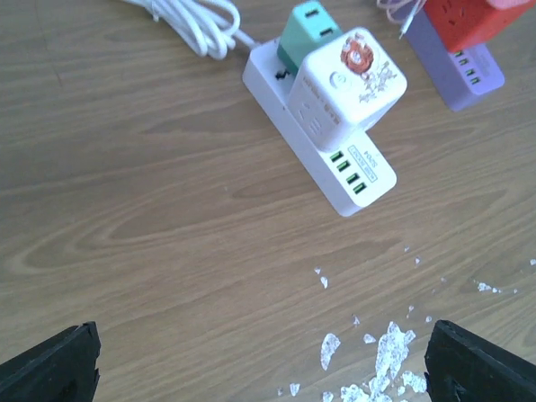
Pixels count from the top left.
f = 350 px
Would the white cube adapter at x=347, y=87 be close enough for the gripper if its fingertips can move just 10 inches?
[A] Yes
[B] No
A
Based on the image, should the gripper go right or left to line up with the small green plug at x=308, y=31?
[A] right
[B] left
A
